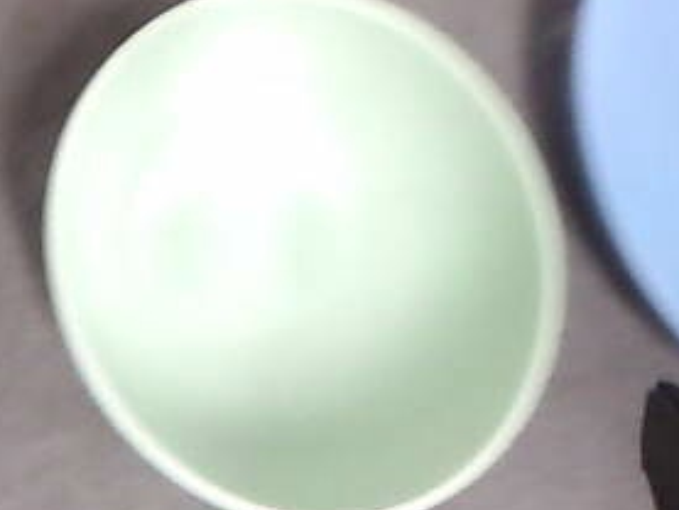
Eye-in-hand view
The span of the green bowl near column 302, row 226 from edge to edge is fourteen centimetres.
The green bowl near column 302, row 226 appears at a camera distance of thirty-three centimetres.
